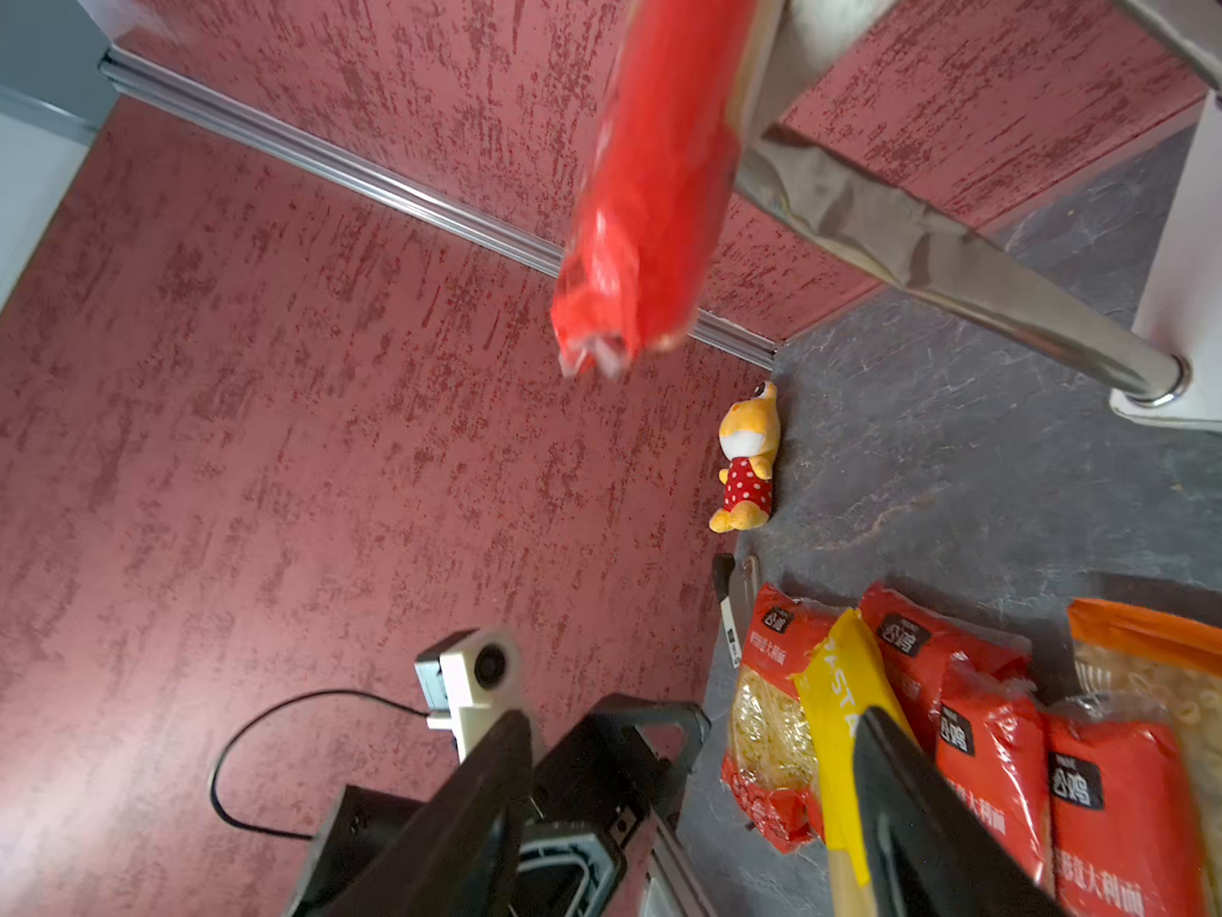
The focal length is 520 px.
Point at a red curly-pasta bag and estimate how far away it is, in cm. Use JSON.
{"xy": [919, 638], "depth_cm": 40.2}
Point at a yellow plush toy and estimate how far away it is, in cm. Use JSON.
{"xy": [751, 422], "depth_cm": 72.7}
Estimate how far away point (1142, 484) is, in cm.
32.9
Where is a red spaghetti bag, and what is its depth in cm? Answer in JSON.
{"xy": [1129, 842], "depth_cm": 23.7}
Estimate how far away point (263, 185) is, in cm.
68.6
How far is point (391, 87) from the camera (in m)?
0.561
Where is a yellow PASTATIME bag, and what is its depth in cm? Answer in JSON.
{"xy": [843, 685], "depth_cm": 39.3}
